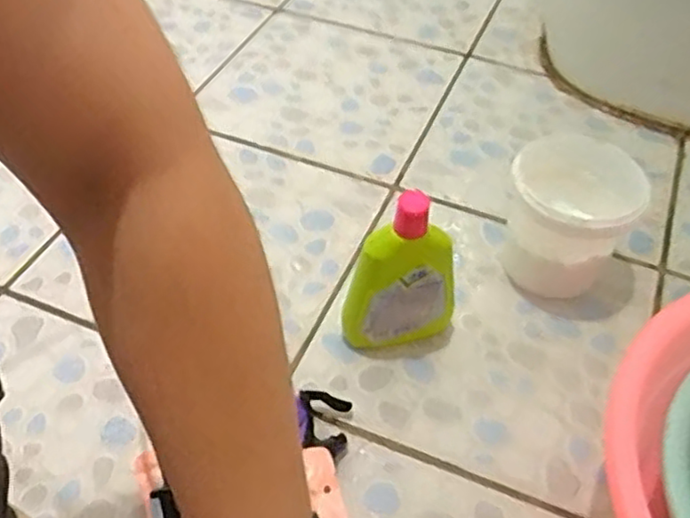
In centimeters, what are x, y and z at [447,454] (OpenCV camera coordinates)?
(8.6, 16.3, 57.8)

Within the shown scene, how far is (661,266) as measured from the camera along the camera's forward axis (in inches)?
28.75

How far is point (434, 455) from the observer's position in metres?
0.58

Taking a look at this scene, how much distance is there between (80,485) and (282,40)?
2.217ft

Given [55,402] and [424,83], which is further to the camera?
[424,83]

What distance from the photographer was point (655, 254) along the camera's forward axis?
735 millimetres

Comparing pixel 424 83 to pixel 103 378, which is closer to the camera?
pixel 103 378

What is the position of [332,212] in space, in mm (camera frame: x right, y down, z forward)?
(-14, -52, 772)

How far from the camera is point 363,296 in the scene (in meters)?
0.60

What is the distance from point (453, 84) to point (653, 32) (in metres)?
0.47

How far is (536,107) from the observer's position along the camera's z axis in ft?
2.90

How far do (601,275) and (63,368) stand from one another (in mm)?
524

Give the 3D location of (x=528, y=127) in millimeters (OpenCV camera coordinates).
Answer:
(231, -165, 873)

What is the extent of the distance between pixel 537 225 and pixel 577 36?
83.7 cm

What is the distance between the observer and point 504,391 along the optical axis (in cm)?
62.2

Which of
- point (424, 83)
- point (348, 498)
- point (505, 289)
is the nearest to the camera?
point (348, 498)

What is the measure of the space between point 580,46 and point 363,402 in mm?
993

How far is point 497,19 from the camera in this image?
101.1 centimetres

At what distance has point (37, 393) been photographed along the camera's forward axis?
0.60 m

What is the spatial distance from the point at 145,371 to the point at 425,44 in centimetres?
79.6

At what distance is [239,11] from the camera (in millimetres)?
1046

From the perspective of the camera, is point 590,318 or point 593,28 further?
point 593,28

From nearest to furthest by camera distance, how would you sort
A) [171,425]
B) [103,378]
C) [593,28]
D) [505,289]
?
1. [171,425]
2. [103,378]
3. [505,289]
4. [593,28]
